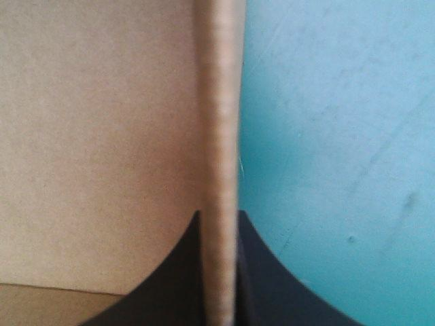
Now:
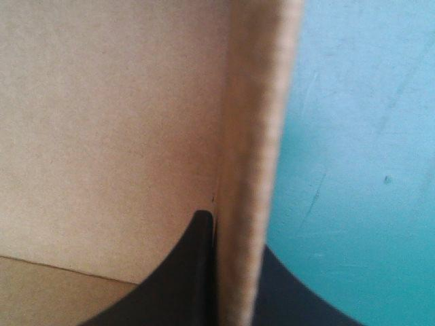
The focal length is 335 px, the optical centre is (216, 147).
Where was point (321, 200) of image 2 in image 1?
[290, 249]
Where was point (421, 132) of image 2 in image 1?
[387, 201]
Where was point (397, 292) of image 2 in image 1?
out of view
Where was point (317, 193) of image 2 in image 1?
[286, 243]
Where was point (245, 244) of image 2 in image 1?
on the gripper
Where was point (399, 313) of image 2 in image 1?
out of view
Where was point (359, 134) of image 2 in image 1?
[332, 194]
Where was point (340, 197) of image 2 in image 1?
[307, 250]
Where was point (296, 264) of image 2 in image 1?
hidden
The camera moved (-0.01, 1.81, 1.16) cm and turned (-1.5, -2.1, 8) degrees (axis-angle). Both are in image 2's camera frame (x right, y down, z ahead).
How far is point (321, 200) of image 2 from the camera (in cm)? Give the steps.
Same point in image 1: (290, 249)
Lens distortion: small
With the camera's turn undone = (290, 249) rotated by (1.5, 2.1, -8) degrees = (315, 228)
Parallax in y = 228 - 200 = 28 px
Pixels from centre = 228 - 147 = 81 px
Depth = (focal length × move down - pixels from centre × move ahead) / parallax = (335 × 1.81 - 81 × 1.16) / 28 = (606.35 - 93.96) / 28 = 512.39 / 28 = 18.3 cm
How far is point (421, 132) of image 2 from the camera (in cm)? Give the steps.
Same point in image 1: (387, 201)
Lens distortion: small
With the camera's turn undone = (387, 201) rotated by (1.5, 2.1, -8) degrees = (408, 167)
Parallax in y = 167 - 132 = 35 px
Pixels from centre = 167 - 147 = 20 px
Depth = (focal length × move down - pixels from centre × move ahead) / parallax = (335 × 1.81 - 20 × 1.16) / 35 = (606.35 - 23.2) / 35 = 583.15 / 35 = 16.7 cm
